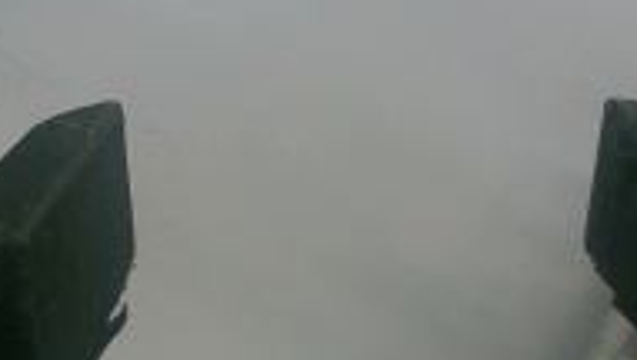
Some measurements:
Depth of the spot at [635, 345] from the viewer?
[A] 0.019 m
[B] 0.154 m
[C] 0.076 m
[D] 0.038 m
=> B
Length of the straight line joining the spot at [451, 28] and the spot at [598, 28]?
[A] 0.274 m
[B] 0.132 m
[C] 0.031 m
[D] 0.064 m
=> D
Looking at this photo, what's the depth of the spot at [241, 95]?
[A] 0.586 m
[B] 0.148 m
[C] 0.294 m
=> C
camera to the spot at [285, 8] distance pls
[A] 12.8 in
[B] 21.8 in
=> A
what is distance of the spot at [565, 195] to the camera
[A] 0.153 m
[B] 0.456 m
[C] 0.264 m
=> C
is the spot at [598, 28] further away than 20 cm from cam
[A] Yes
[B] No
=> A
